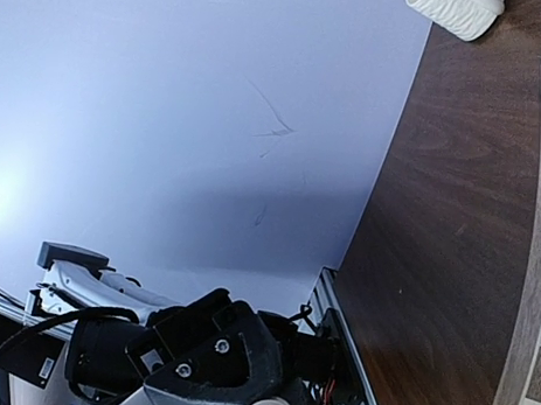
Depth estimate for pixel (139, 180), please.
1: 71 mm 2: 639 mm 3: 308 mm 4: 148 mm
2: 639 mm
Depth estimate for pixel (519, 196), please.
1: 529 mm 2: 269 mm
2: 269 mm
Depth estimate for pixel (400, 105), please.
1: 79 mm 2: 156 mm 3: 310 mm 4: 615 mm
4: 615 mm
Depth estimate for pixel (387, 266), please.
1: 464 mm 2: 223 mm 3: 965 mm 4: 107 mm
1: 464 mm
Depth estimate for pixel (413, 248), please.
1: 713 mm 2: 1219 mm 3: 2084 mm 4: 417 mm
4: 417 mm
Depth estimate for pixel (314, 39), please.
1: 588 mm 2: 1028 mm
1: 588 mm
Depth estimate for pixel (83, 269), please.
1: 242 mm 2: 808 mm 3: 442 mm 4: 1474 mm
3: 442 mm
How distant is pixel (139, 180) from pixel (387, 266)?
1: 843 mm 2: 3431 mm 3: 1700 mm 4: 418 mm
4: 418 mm
